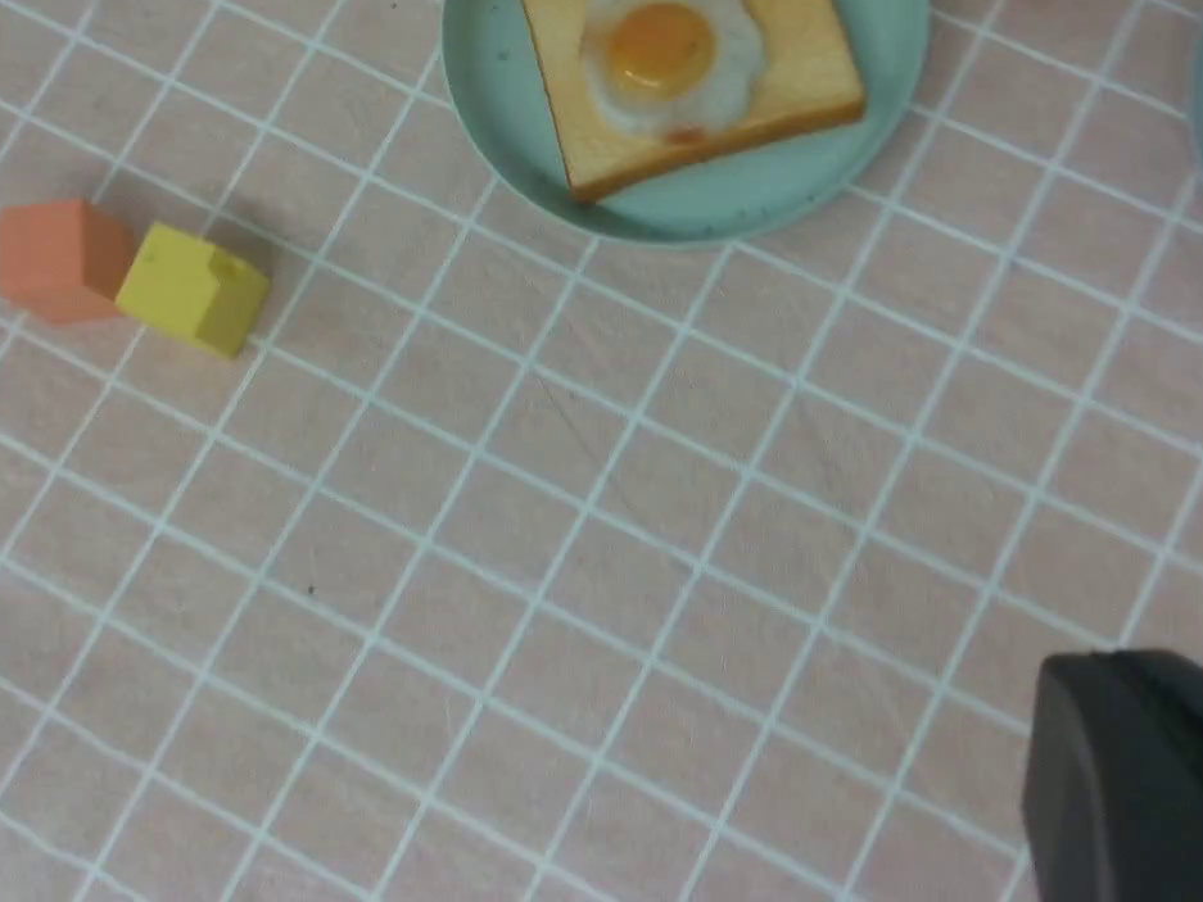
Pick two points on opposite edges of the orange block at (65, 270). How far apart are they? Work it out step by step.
True size ≈ 4.8 cm
Edges: (65, 200), (65, 322)
Size in the image = 322 - 200 = 122 px
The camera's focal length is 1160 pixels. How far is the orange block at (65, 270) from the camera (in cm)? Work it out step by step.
Depth = focal length * true size / size in the image = 1160 * 4.8 / 122 = 45.6 cm
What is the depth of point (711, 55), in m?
0.44
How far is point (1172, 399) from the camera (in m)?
0.43
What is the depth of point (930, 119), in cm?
45.8
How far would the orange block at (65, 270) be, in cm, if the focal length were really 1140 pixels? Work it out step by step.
Depth = focal length * true size / size in the image = 1140 * 4.8 / 122 = 44.9 cm
